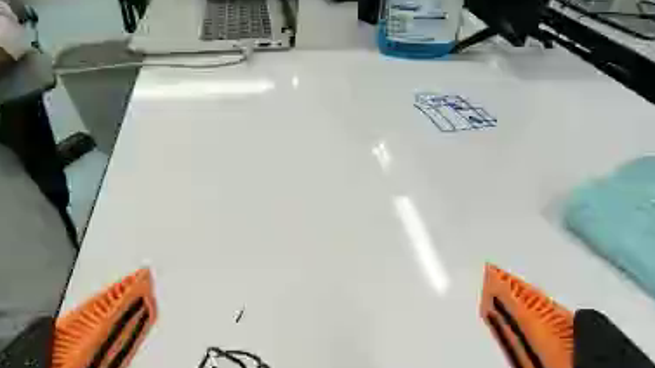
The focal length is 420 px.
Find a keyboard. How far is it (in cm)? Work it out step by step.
Location: (238, 16)
Edges: (206, 13), (269, 10)
Size in the image = sqrt((269 - 206)^2 + (13 - 10)^2) = 63 px
True size ≈ 9.6 cm
Depth = focal length * true size / size in the image = 420 * 9.6 / 63 = 64.0 cm
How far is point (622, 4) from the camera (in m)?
0.723
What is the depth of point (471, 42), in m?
0.574
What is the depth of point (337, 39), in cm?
62.4
